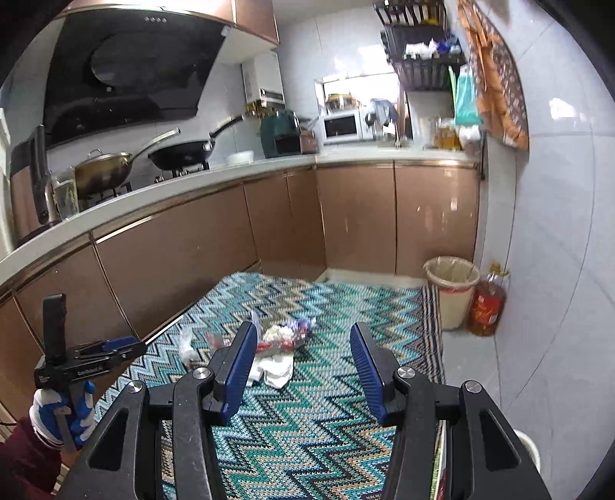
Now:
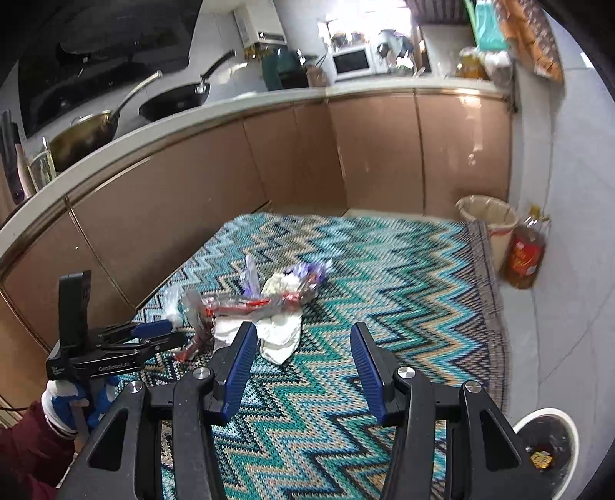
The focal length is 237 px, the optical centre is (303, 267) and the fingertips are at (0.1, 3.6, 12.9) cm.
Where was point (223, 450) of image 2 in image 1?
[223, 472]
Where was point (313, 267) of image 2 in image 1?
[301, 323]
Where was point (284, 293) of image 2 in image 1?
[281, 340]
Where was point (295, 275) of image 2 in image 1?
[288, 328]
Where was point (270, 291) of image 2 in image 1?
[270, 338]
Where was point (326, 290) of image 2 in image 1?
[311, 340]
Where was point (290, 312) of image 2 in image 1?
[285, 353]
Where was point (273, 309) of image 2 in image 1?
[273, 350]
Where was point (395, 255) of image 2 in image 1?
[363, 315]
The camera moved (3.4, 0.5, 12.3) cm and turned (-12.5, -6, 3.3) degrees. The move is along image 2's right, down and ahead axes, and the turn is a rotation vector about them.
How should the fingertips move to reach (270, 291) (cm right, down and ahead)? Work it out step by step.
Match in image 1: (270, 338)
Lens distortion: small
Corrected for the turn = (270, 338) rotated by (12.5, 6, -3.3) degrees = (298, 285)
Shift in x = 298 - 270 = 28 px
Pixels from centre = 298 - 303 = -5 px
Depth = (focal length × move right - pixels from centre × move ahead) / shift = (237 × 3.4 - (-5) × 12.3) / 28 = (805.8 - (-61.5)) / 28 = 867.3 / 28 = 31.0 cm
Right of the camera = (x - centre x) × depth / focal length = (270 - 303) × 31.0 / 237 = -4.3 cm
Down from the camera = (y - centre y) × depth / focal length = (291 - 267) × 31.0 / 237 = 3.1 cm
From the fingertips = (right, down, depth) - fingertips = (-4.3, 3.1, 31.0) - (0.1, 3.6, 12.9) = (-4.4, -0.5, 18.1) cm
Between the fingers? no
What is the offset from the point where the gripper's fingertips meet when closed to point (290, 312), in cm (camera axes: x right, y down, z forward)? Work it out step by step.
Match in image 1: (285, 353)
Lens distortion: small
Corrected for the turn = (285, 353) rotated by (12.5, 6, -3.3) degrees = (313, 298)
Shift in x = 313 - 290 = 23 px
Pixels from centre = 313 - 303 = 10 px
Depth = (focal length × move right - pixels from centre × move ahead) / shift = (237 × 3.4 - 10 × 12.3) / 23 = (805.8 - 123) / 23 = 682.8 / 23 = 29.7 cm
Right of the camera = (x - centre x) × depth / focal length = (290 - 303) × 29.7 / 237 = -1.6 cm
Down from the camera = (y - centre y) × depth / focal length = (312 - 267) × 29.7 / 237 = 5.6 cm
From the fingertips = (right, down, depth) - fingertips = (-1.6, 5.6, 29.7) - (0.1, 3.6, 12.9) = (-1.7, 2.0, 16.8) cm
Between the fingers? no
